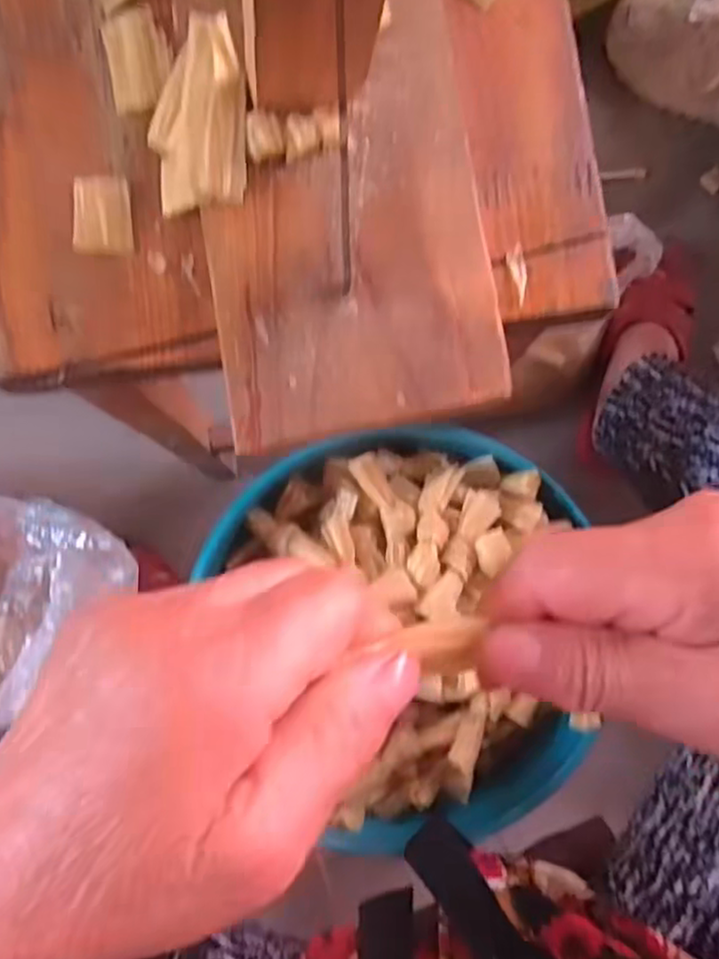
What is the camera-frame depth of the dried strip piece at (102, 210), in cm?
25.2
